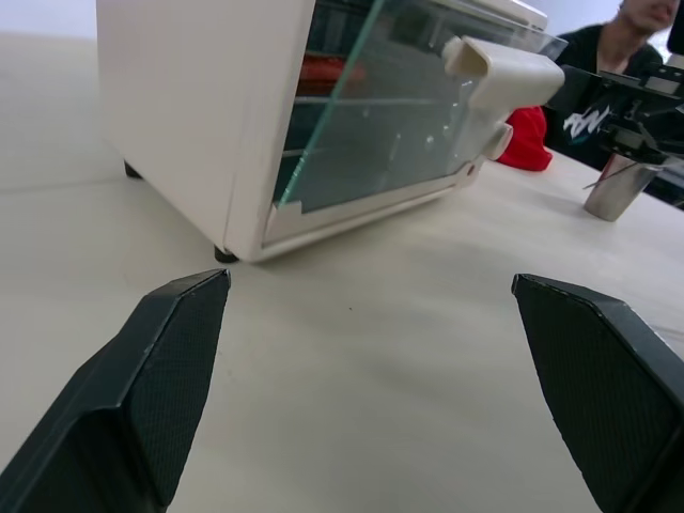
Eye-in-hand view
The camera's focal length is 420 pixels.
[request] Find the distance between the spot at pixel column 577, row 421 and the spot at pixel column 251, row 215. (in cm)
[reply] 18.5 cm.
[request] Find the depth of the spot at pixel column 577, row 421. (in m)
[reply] 0.074 m.
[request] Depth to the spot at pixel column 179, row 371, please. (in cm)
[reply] 7.1 cm.
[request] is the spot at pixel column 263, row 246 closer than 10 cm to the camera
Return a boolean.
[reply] False
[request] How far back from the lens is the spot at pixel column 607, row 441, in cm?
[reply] 6.7 cm.
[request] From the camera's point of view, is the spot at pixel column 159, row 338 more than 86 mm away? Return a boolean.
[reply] False
